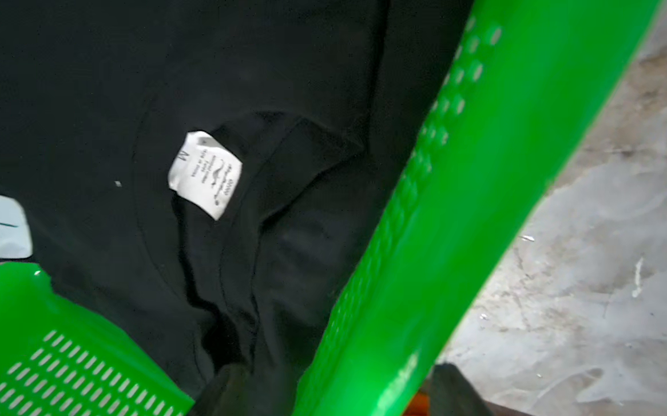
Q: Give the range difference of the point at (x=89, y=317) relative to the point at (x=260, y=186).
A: Roughly 119 mm.
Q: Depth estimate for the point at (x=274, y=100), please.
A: The depth is 136 mm.
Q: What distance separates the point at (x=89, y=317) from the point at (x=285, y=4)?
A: approx 250 mm
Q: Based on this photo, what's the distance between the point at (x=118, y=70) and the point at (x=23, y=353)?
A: Straight line: 199 mm.
